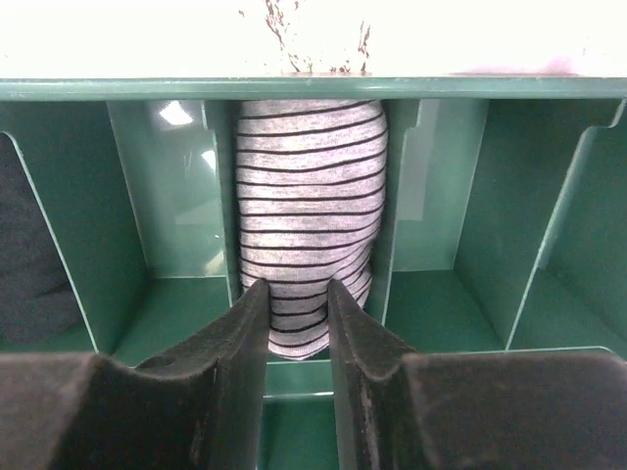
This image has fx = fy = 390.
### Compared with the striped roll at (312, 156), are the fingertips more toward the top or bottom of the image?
bottom

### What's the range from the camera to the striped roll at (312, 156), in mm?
approximately 126 mm

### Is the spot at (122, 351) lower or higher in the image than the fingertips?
lower

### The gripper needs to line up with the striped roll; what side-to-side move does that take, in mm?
5 mm right

